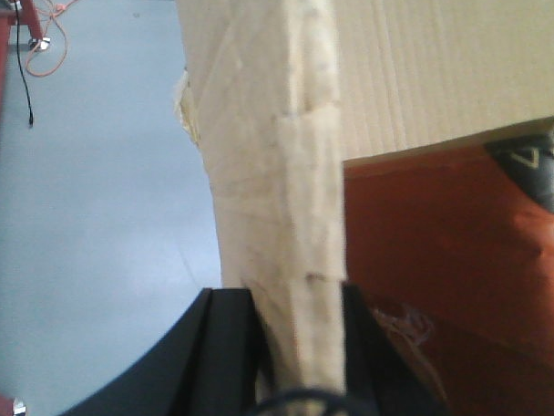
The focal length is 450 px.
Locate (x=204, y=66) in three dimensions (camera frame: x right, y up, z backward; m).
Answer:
(-0.026, 0.051, -0.159)

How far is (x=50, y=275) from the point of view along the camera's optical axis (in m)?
1.049

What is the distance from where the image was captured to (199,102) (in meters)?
0.181

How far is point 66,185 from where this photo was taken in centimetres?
106.8

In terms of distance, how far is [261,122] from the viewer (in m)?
0.099

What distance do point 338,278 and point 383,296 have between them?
0.548ft

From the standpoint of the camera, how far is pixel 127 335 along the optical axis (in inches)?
41.25

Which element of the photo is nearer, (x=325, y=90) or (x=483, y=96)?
(x=325, y=90)

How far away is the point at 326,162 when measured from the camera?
0.081 m

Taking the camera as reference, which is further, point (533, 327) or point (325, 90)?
point (533, 327)

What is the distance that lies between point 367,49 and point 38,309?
1.028m

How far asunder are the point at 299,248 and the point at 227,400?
0.029 m

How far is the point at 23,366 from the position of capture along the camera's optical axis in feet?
3.370

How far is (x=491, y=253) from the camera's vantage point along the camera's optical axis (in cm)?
15.3

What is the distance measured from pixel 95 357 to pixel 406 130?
0.986m

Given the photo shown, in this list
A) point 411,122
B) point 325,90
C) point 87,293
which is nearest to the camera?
point 325,90

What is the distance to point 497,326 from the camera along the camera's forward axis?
16.0cm

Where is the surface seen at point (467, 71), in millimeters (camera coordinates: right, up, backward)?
(118, 85, -277)

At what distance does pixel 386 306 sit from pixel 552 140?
0.137 metres

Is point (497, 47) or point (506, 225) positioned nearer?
point (506, 225)

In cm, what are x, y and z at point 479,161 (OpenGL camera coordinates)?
(6.6, 1.5, -14.8)

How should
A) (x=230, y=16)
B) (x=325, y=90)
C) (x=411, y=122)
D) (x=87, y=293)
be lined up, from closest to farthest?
1. (x=325, y=90)
2. (x=230, y=16)
3. (x=411, y=122)
4. (x=87, y=293)

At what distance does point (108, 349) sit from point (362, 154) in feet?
3.143
